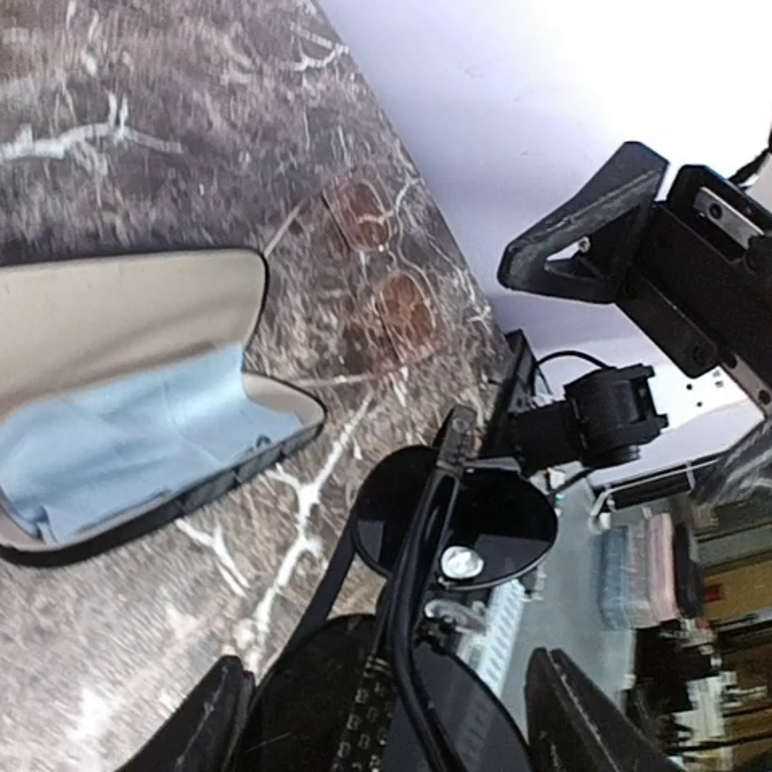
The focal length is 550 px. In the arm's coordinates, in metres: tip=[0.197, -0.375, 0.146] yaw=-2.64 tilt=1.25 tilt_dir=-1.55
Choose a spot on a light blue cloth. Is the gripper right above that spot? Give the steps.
Light blue cloth: at (76, 459)
Going straight down, the gripper lands at: (395, 681)
Error right in the picture ≈ -0.030 m
Error up in the picture ≈ 0.064 m
Picture right, in the arm's axes = (cos(yaw), sin(yaw)) = (cos(-2.64), sin(-2.64)) = (-0.877, -0.481)
Picture up, in the arm's axes = (-sin(yaw), cos(yaw)) = (0.481, -0.877)
Move = error right × picture right + error up × picture up = -0.030 × (-0.877, -0.481) + 0.064 × (0.481, -0.877) = (0.057, -0.042) m
New position = tip + move = (0.197, -0.375) + (0.057, -0.042) = (0.254, -0.417) m
Distance to move = √(0.057² + (-0.042)²) = 0.071 m
Lined up (within 0.02 m)? 0.071 ≥ 0.02, so no
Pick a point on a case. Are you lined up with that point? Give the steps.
Case: at (26, 333)
Going straight down, the gripper lands at: (395, 681)
Error right in the picture ≈ -0.062 m
Error up in the picture ≈ 0.095 m
Picture right, in the arm's axes = (cos(yaw), sin(yaw)) = (cos(-2.64), sin(-2.64)) = (-0.877, -0.481)
Picture up, in the arm's axes = (-sin(yaw), cos(yaw)) = (0.481, -0.877)
Move = error right × picture right + error up × picture up = -0.062 × (-0.877, -0.481) + 0.095 × (0.481, -0.877) = (0.100, -0.053) m
New position = tip + move = (0.197, -0.375) + (0.100, -0.053) = (0.297, -0.428) m
Distance to move = √(0.100² + (-0.053)²) = 0.113 m
Lined up (within 0.02 m)? 0.113 ≥ 0.02, so no
